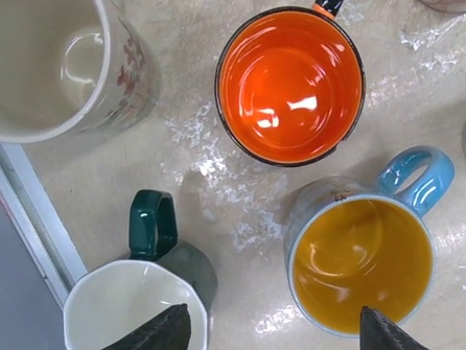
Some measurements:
Input: Suppose the blue-handled mug at (360, 261) is to be moved into the green mug at (135, 302)'s column of the photo. Is the needed shift toward the right?
Output: No
Input: Does moving the blue-handled mug at (360, 261) a short way to the right in the image take it farther from the green mug at (135, 302)?
Output: Yes
